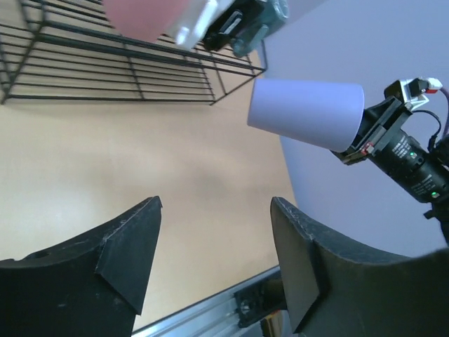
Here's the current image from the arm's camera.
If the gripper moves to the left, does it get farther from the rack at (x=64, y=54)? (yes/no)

no

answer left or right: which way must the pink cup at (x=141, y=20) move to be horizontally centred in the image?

right

